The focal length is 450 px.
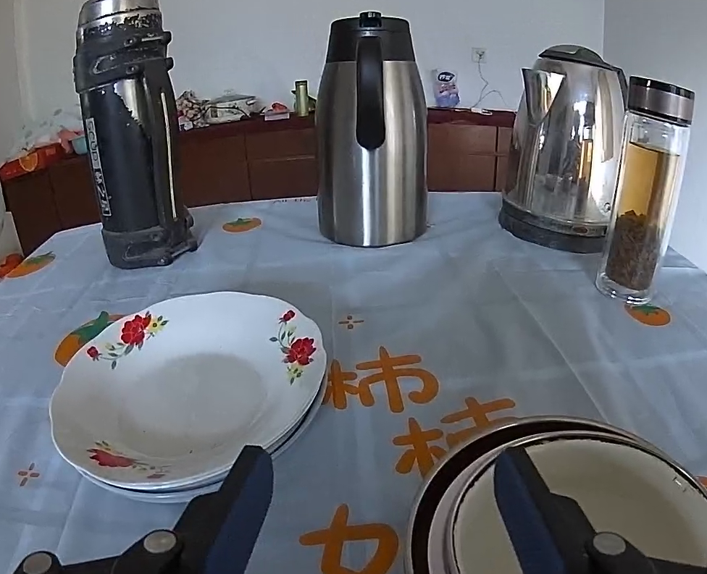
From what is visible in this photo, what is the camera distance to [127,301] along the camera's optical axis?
1.377 ft

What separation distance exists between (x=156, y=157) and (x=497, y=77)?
2.345 meters

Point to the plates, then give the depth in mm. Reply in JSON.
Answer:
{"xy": [188, 398], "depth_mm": 264}

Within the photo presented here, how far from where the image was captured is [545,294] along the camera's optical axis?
39.3cm

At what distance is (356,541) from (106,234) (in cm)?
46.2

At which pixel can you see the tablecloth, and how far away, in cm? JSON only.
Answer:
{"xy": [521, 333], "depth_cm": 33.6}

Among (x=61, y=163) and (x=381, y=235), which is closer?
(x=381, y=235)

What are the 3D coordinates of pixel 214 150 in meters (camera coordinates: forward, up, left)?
(2.056, 0.681, 0.687)

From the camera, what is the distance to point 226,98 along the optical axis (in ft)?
7.339

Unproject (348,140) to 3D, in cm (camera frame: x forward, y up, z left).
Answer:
(45.9, 15.8, 0.7)

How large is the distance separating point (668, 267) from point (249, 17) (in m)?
2.400

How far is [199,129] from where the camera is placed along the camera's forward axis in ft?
6.800

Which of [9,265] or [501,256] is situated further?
[9,265]

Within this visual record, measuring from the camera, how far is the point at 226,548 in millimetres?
74

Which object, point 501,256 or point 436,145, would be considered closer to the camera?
point 501,256

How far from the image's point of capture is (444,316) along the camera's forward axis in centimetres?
36.3

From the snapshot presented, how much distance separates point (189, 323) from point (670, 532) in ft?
1.035

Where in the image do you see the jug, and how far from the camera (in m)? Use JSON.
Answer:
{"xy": [373, 137], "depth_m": 0.412}

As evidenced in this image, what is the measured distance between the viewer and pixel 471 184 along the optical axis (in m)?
2.176

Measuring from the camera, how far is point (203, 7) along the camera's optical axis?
2038mm
